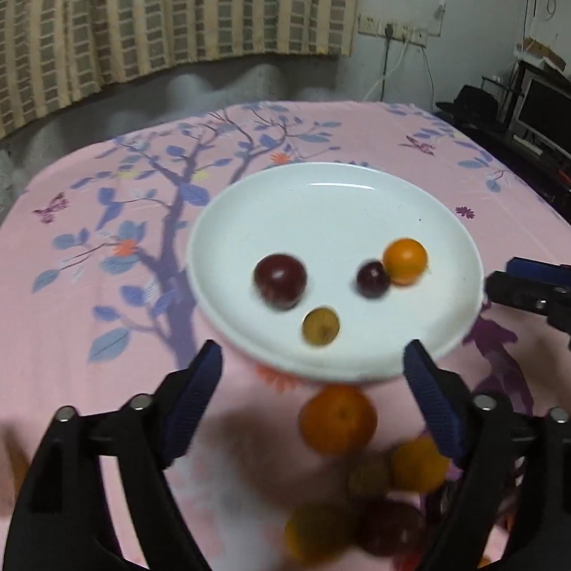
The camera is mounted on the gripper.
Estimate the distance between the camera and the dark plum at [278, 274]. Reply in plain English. I'd say 196 millimeters.
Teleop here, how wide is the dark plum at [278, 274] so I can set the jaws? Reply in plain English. Something like 39 millimeters.
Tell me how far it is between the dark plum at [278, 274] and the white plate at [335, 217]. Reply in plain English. I get 127 millimeters.
